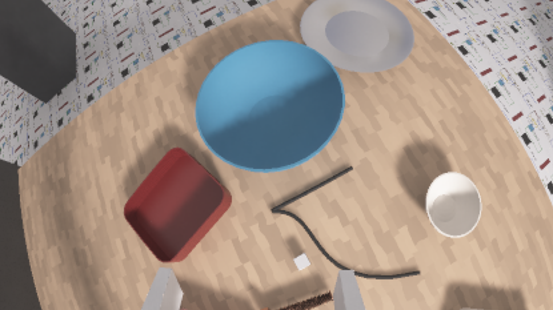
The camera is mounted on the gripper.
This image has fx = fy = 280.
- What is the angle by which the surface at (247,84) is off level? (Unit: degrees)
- 41°
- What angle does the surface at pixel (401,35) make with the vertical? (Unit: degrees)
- 72°
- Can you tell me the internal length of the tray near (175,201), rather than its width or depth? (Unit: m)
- 0.129 m
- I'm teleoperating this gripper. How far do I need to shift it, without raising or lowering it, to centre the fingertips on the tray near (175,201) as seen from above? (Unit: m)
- 0.181 m
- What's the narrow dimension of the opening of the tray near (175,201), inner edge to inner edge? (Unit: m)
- 0.110 m
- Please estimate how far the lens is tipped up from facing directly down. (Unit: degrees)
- 20°
